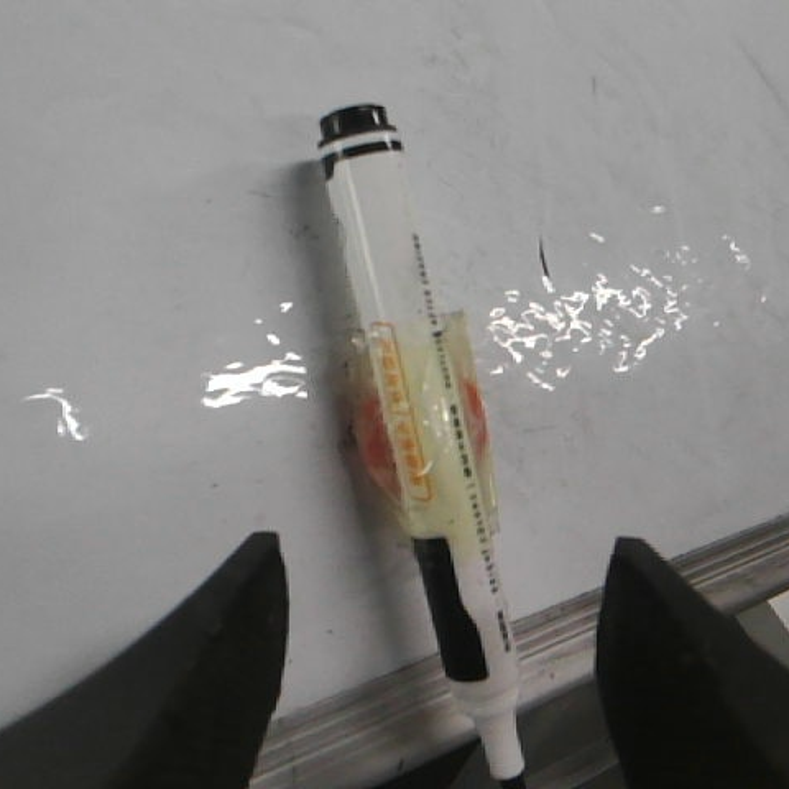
**Sliding the whiteboard @ [740, 179] straight sideways out of the frame, which way is the longer trip, right or left?**
left

**Suppose the whiteboard @ [740, 179] gets bumped leftward in the photo. Does that move it toward the centre?**
yes

